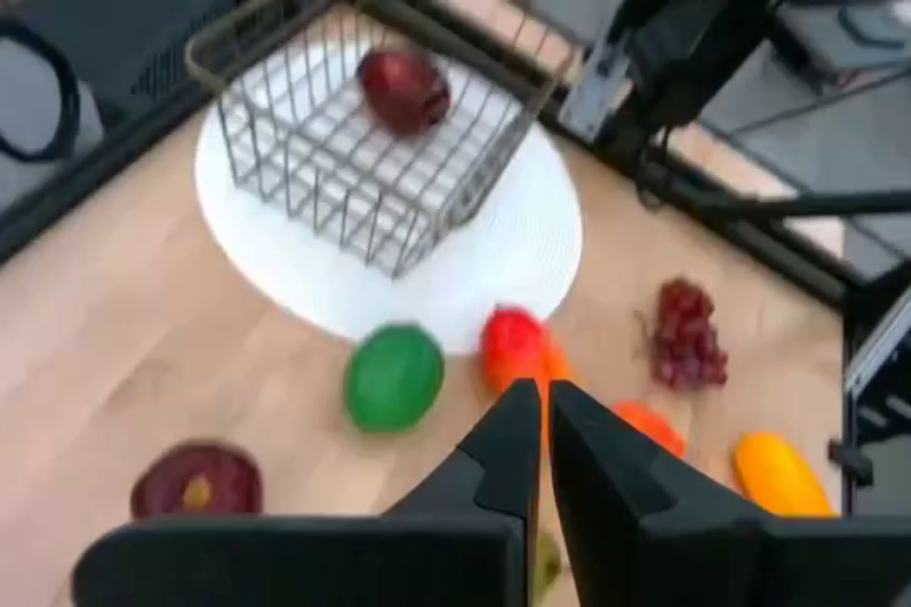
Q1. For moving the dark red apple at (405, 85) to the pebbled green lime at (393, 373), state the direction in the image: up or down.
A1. down

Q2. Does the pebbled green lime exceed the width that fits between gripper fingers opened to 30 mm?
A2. yes

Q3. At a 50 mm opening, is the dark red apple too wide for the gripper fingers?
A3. yes

